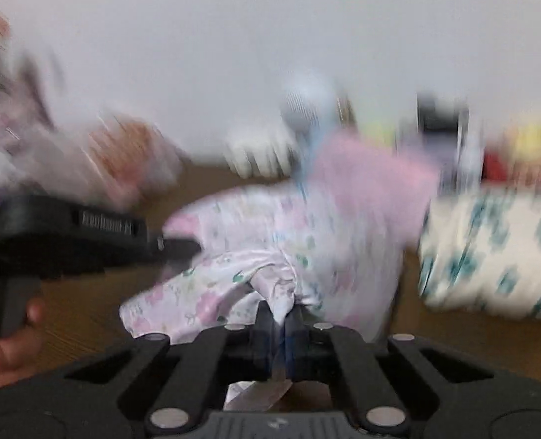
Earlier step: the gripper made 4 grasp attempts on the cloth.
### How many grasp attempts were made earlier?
The gripper made 4 grasp attempts earlier.

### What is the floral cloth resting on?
The floral cloth is resting on a brown surface.

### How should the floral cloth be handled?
Pinch a fold of it firmly and lift it slowly so it doesn't slip or snag.

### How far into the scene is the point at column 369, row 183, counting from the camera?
37.9 centimetres

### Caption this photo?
A black gripper pinches a floral cloth on a cluttered brown surface.

